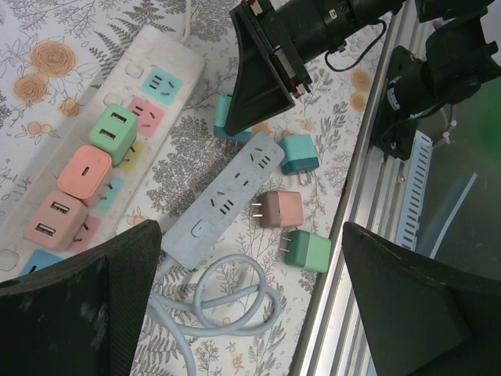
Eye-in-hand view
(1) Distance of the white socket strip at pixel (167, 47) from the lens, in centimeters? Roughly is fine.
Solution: I'd estimate 34 cm.
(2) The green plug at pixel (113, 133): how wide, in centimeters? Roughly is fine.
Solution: Maybe 4 cm.
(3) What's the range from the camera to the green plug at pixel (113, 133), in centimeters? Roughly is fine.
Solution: The green plug at pixel (113, 133) sits about 25 cm away.
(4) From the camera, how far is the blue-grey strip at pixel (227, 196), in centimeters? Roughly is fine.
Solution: I'd say 33 cm.
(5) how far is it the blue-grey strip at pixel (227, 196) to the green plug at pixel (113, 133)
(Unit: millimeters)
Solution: Just about 128 mm.
